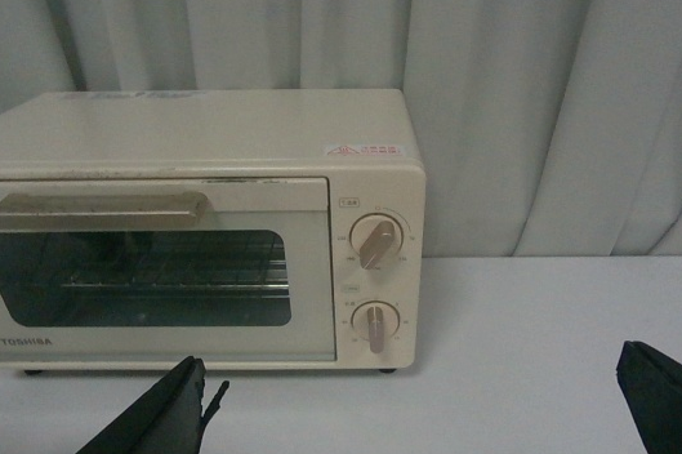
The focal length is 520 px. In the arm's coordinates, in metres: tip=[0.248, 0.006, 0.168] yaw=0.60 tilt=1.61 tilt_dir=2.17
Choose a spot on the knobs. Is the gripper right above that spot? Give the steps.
Knobs: at (380, 243)
Spot straight below the gripper: below the picture
Error right in the picture ≈ 0.010 m
Error up in the picture ≈ 0.229 m
Picture right, in the arm's axes = (cos(yaw), sin(yaw)) = (cos(0.60), sin(0.60)) = (0.825, 0.565)
Picture up, in the arm's axes = (-sin(yaw), cos(yaw)) = (-0.565, 0.825)
Move = error right × picture right + error up × picture up = 0.010 × (0.825, 0.565) + 0.229 × (-0.565, 0.825) = (-0.121, 0.195) m
Target = tip + move = (0.248, 0.006) + (-0.121, 0.195) = (0.127, 0.201) m
Length of the move = √((-0.121)² + 0.195²) = 0.229 m
Lined up (within 0.02 m)? 0.229 ≥ 0.02, so no
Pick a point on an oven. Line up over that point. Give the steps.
Oven: at (182, 226)
Spot straight below the gripper: below the picture
Error right in the picture ≈ -0.113 m
Error up in the picture ≈ 0.207 m
Picture right, in the arm's axes = (cos(yaw), sin(yaw)) = (cos(0.60), sin(0.60)) = (0.825, 0.565)
Picture up, in the arm's axes = (-sin(yaw), cos(yaw)) = (-0.565, 0.825)
Move = error right × picture right + error up × picture up = -0.113 × (0.825, 0.565) + 0.207 × (-0.565, 0.825) = (-0.210, 0.107) m
Target = tip + move = (0.248, 0.006) + (-0.210, 0.107) = (0.038, 0.113) m
Length of the move = √((-0.210)² + 0.107²) = 0.236 m
Lined up to begin with (within 0.02 m)? 0.236 ≥ 0.02, so no
